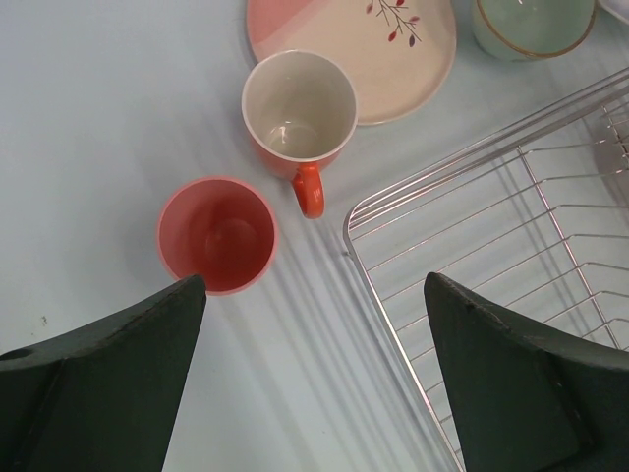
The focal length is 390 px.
does the camera sit more than 100 millimeters from pixel (17,92)
Write 1 for yes and 0 for no.

1

Roughly how far is pixel (17,92) from pixel (465,353) in the actual scene? Tell me briefly.

It comes to 418 millimeters.

How much distance separates the camera from pixel (613,318)? Tell me briefly.

392 millimeters, roughly.

Compute the depth of pixel (217,394) in camera coordinates. Tell me briefly.

Estimated at 337 millimeters.

depth from camera for pixel (284,131)
Tell me briefly.

About 363 millimeters.

